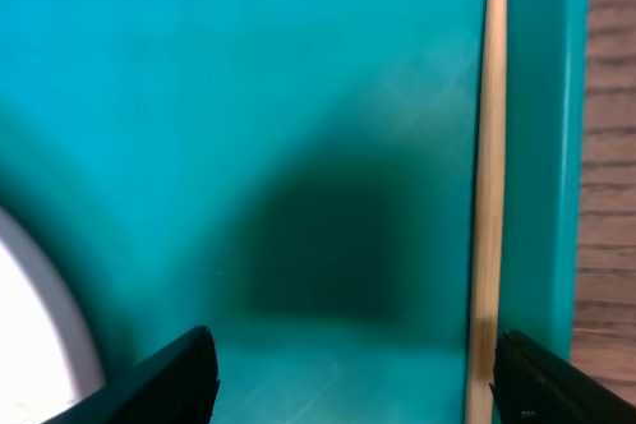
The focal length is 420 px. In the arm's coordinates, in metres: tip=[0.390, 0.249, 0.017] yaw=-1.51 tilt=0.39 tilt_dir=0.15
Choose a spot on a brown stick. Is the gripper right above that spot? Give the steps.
Brown stick: pixel (492, 87)
Where the gripper would land: (356, 320)
Error right in the picture ≈ 0.034 m
Error up in the picture ≈ 0.064 m
Picture right, in the arm's axes = (cos(yaw), sin(yaw)) = (cos(-1.51), sin(-1.51)) = (0.061, -0.998)
Picture up, in the arm's axes = (-sin(yaw), cos(yaw)) = (0.998, 0.061)
Move = error right × picture right + error up × picture up = 0.034 × (0.061, -0.998) + 0.064 × (0.998, 0.061) = (0.066, -0.030) m
Target = tip + move = (0.390, 0.249) + (0.066, -0.030) = (0.456, 0.219) m
Distance to move = √(0.066² + (-0.030)²) = 0.072 m
Lined up (within 0.02 m)? 0.072 ≥ 0.02, so no
